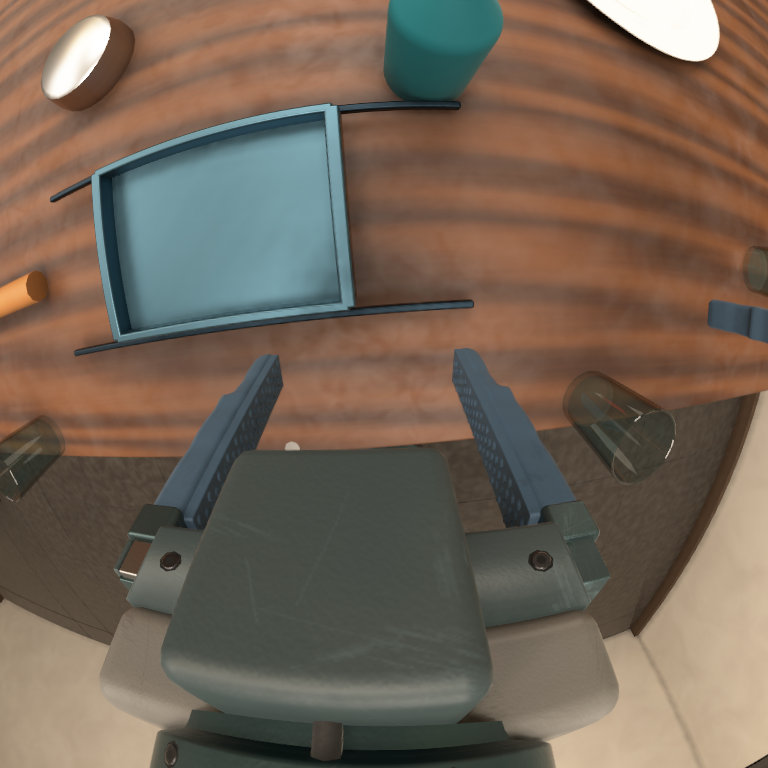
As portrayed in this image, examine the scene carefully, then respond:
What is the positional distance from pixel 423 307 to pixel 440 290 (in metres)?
0.027

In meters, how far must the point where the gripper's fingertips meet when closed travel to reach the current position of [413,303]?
0.103

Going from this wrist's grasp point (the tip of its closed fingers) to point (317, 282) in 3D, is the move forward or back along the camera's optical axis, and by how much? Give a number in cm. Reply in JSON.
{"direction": "forward", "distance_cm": 6.4}

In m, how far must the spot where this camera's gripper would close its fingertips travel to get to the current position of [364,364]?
0.121

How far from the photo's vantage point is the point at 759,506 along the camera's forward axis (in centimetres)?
107.0

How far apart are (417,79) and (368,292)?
0.521ft

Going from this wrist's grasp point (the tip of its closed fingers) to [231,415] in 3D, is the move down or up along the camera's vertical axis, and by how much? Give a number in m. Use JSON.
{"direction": "down", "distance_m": 0.019}

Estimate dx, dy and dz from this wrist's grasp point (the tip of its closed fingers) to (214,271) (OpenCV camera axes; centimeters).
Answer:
(-11.0, -7.1, 5.8)

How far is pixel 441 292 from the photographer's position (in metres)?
0.269

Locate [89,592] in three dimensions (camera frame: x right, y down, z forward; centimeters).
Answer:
(-208.0, 147.3, 165.3)

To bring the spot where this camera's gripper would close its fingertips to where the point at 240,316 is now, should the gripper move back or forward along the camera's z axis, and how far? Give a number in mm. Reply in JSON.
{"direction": "forward", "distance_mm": 55}

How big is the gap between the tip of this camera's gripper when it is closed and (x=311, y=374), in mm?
132

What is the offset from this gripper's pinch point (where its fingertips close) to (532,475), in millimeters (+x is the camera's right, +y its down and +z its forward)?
(47, 32, -81)

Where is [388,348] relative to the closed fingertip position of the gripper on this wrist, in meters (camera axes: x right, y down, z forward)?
(0.012, -0.020, 0.116)

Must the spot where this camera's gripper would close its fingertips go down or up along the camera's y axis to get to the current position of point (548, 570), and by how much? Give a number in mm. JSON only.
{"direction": "down", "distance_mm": 40}

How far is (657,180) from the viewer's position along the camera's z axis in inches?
9.03

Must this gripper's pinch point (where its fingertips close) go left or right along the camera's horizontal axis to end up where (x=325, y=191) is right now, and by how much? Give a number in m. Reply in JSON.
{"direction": "left", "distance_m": 0.030}

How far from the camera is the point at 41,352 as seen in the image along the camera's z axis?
0.269 metres

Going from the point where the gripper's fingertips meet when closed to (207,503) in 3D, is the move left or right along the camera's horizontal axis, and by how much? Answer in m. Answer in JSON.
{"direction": "left", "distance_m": 0.039}

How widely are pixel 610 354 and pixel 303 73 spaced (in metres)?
0.355
